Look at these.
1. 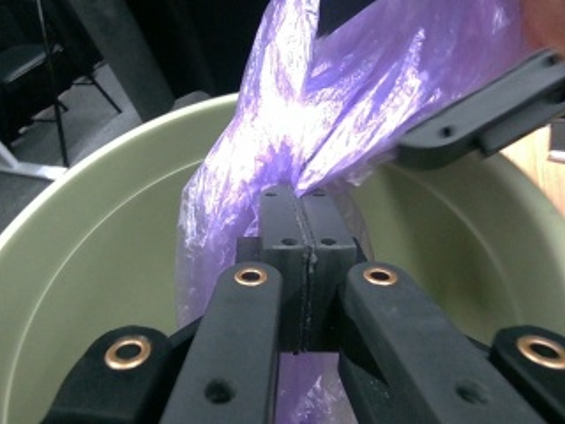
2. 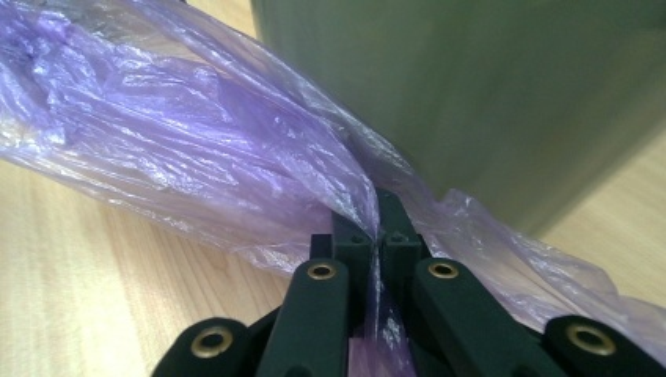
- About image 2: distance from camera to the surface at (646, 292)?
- ~15.6 centimetres
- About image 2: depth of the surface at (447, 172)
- ~14.3 centimetres
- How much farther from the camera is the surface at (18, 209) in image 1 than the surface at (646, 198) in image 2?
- 139.2 centimetres
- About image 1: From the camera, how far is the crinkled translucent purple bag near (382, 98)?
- ~12.3 centimetres
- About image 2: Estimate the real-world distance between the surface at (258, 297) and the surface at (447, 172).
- ~9.6 centimetres
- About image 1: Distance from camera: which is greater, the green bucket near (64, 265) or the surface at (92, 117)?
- the surface at (92, 117)
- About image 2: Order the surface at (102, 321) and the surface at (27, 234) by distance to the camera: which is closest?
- the surface at (102, 321)
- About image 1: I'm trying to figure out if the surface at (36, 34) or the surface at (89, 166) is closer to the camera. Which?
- the surface at (89, 166)
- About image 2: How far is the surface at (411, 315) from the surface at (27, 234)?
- ~18.3 centimetres
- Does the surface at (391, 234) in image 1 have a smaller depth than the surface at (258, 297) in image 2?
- no
